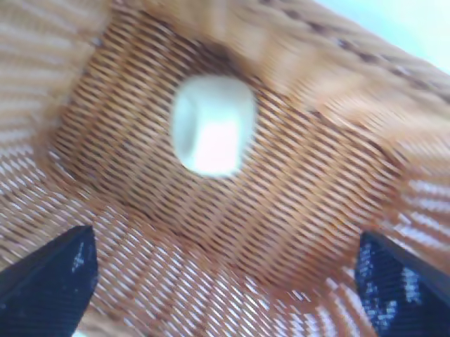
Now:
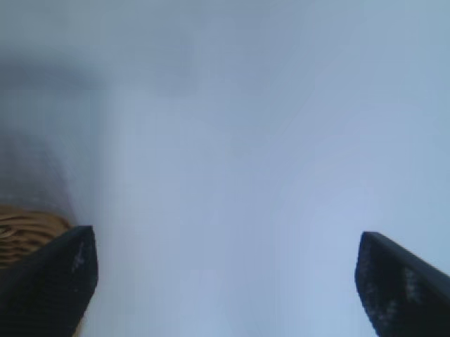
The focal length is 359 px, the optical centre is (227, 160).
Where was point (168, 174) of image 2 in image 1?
out of view
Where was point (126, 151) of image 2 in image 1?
out of view
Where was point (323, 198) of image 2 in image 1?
out of view
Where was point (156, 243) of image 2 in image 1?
out of view
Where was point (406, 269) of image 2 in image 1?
on the gripper
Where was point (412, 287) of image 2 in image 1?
on the gripper
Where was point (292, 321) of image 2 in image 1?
out of view
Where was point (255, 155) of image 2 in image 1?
out of view
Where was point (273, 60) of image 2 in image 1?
out of view
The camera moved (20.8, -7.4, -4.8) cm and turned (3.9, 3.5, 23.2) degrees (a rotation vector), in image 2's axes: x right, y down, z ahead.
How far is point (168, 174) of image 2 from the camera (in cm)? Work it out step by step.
In image 1: out of view, so can't triangulate
Estimated depth ≈ 29.0 cm
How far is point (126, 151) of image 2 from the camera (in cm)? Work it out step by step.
In image 1: out of view, so can't triangulate
Estimated depth ≈ 28.6 cm
